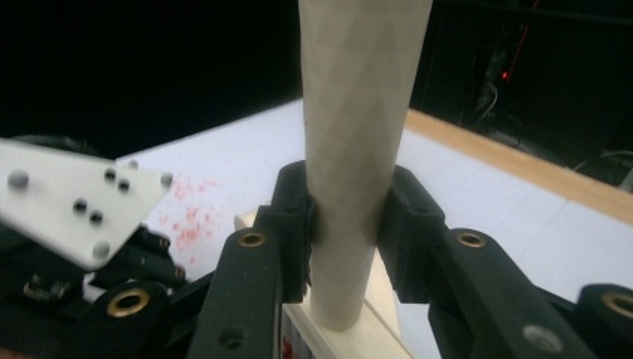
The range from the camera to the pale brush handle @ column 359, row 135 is 6.9cm.
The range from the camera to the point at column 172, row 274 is 20.7cm.
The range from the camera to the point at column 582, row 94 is 141.4cm.
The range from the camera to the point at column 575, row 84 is 143.4cm.
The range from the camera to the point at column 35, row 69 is 72.2cm.
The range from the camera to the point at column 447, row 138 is 48.5cm.
